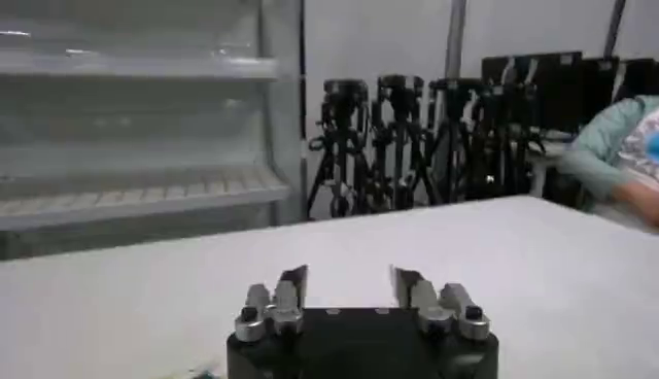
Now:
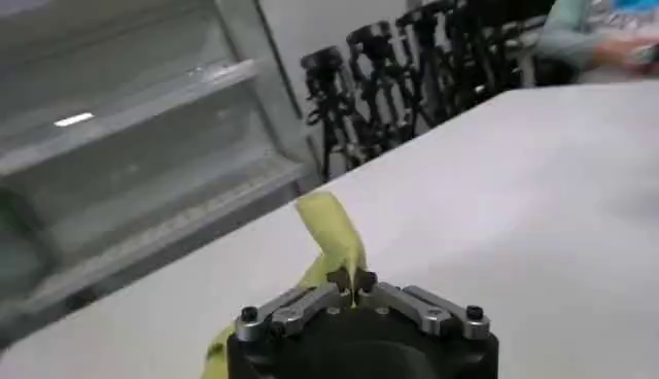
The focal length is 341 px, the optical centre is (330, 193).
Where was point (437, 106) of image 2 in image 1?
[442, 180]
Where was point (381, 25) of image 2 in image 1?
[416, 80]
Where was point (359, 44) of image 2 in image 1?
[388, 90]
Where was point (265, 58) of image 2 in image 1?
[289, 64]
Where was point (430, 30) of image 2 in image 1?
[461, 103]
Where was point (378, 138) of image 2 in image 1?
[374, 189]
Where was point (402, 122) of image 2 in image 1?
[403, 181]
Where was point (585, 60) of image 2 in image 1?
[606, 192]
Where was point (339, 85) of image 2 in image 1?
[354, 122]
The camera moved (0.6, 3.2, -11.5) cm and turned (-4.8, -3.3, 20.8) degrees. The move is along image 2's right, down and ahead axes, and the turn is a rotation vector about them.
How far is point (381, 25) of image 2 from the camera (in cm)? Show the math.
In image 1: (416, 80)
Lens distortion: small
Corrected for the turn = (416, 80) rotated by (4.8, 3.3, -20.8) degrees = (387, 18)
Shift in y = 18 - 25 = -7 px, too small to triangulate
Depth by eye ≈ 140.2 cm
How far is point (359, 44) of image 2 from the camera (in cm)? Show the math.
In image 1: (388, 90)
Lens distortion: small
Corrected for the turn = (388, 90) rotated by (4.8, 3.3, -20.8) degrees = (363, 39)
Shift in y = 39 - 44 = -5 px, too small to triangulate
Depth by eye ≈ 135.3 cm
